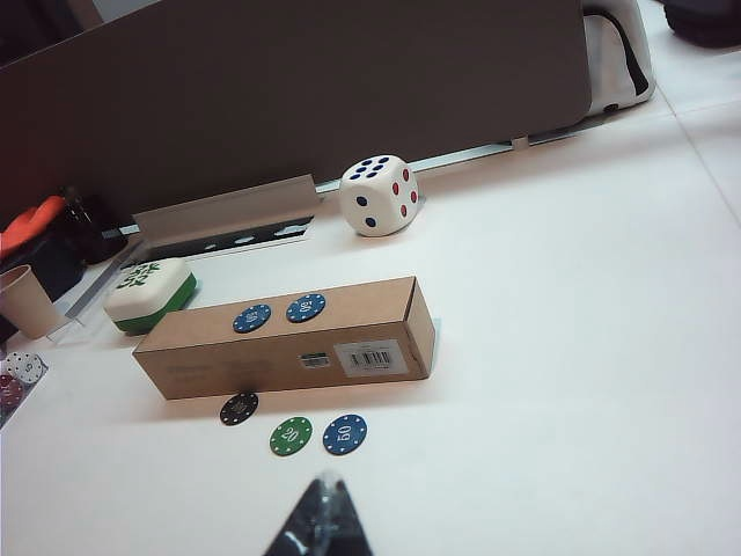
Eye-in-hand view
- the box near (372,335) real width: 90 millimetres
- the die near (379,194) width: 106 millimetres
- the box near (372,335) max extent: 297 millimetres
- the green chip near (292,434) width: 39 millimetres
- 3D distance between the die near (379,194) and the green chip near (292,434): 325 millimetres
